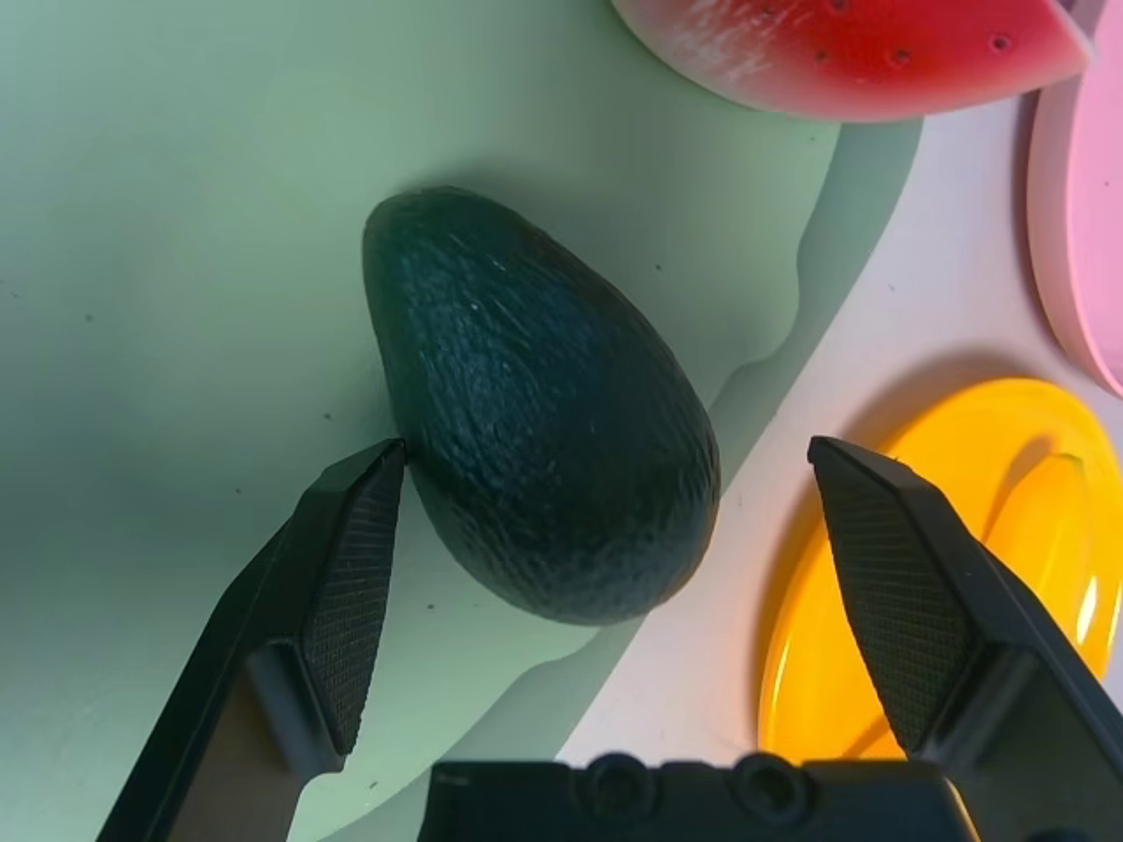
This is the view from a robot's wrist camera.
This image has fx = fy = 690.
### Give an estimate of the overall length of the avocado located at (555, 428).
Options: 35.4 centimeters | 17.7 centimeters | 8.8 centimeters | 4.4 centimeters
8.8 centimeters

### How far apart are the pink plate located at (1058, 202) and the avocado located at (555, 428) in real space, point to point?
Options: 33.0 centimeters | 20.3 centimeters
20.3 centimeters

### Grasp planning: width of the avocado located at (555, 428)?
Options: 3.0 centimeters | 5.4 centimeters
5.4 centimeters

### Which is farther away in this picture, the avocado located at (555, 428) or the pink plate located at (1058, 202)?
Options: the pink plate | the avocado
the pink plate

